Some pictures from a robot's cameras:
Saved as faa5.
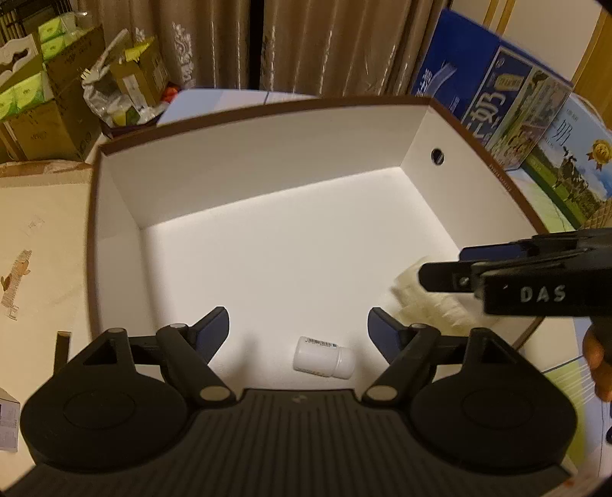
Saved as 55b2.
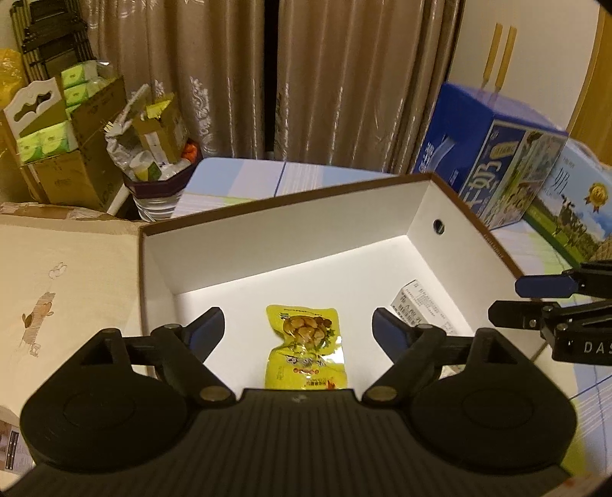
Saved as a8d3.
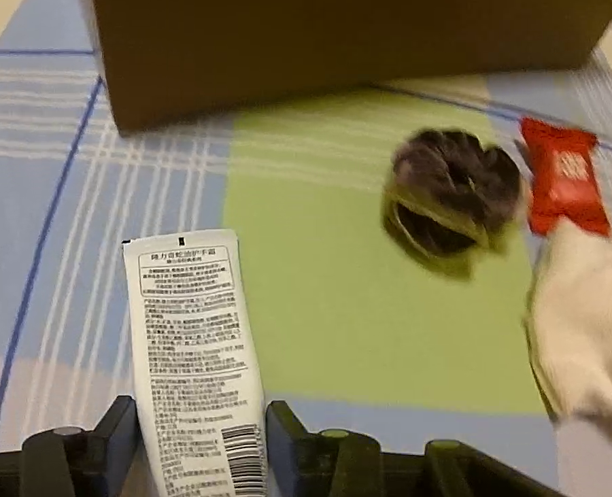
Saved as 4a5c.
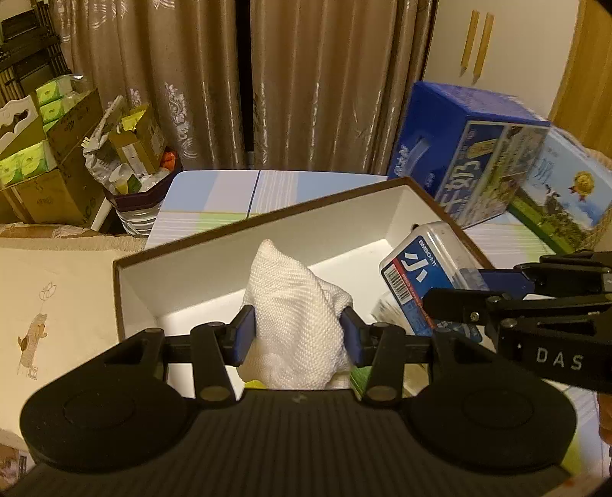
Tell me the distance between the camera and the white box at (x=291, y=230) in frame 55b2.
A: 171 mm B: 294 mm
B
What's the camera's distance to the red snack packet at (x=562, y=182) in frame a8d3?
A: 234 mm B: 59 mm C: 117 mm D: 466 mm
A
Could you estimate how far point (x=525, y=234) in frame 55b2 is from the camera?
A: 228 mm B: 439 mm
B
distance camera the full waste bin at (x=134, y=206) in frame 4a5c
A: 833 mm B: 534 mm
A
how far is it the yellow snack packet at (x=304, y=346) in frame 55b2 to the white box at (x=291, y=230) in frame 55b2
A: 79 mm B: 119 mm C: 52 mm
B
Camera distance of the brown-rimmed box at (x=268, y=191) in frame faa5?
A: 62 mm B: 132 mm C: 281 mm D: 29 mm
C
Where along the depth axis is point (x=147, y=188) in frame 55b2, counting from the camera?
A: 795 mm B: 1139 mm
A
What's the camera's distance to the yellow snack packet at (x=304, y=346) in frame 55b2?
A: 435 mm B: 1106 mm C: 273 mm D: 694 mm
C
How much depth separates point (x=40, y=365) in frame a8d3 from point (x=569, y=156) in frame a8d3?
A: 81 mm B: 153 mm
A
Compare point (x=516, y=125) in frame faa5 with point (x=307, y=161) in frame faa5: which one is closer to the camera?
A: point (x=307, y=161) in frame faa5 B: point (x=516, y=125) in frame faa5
A
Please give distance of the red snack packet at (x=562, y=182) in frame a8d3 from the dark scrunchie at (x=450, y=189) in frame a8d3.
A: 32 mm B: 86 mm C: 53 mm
B
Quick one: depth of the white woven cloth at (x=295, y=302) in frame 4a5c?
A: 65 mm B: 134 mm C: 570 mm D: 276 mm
B
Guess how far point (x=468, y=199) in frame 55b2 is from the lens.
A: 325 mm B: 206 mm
A
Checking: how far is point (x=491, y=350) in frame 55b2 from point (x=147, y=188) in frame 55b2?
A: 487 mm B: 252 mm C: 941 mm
C
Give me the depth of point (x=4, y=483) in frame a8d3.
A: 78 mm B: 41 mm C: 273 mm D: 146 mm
A
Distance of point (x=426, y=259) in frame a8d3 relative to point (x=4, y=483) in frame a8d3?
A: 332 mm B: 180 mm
B
